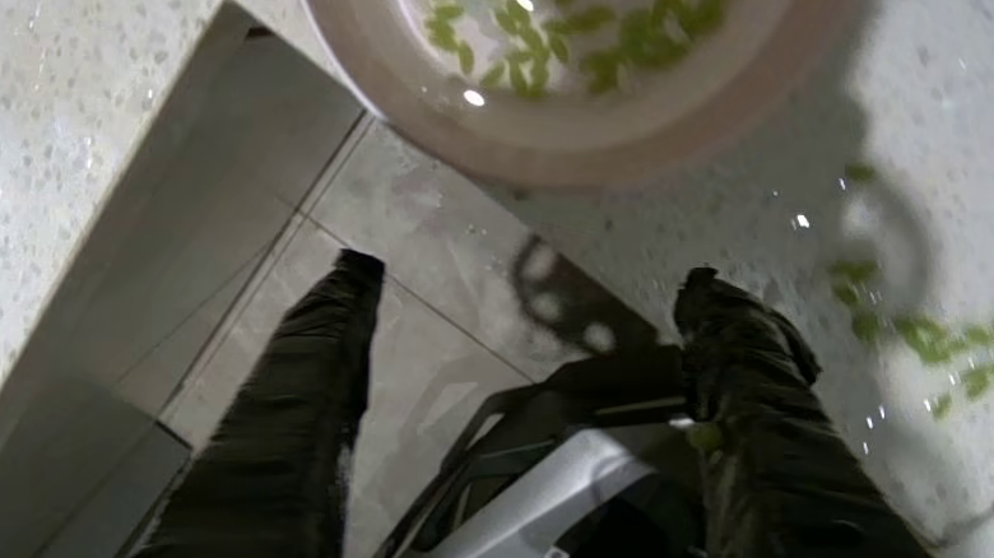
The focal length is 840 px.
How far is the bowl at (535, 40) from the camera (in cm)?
23.6
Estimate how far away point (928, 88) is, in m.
0.229
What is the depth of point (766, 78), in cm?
23.1
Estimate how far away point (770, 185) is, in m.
0.245
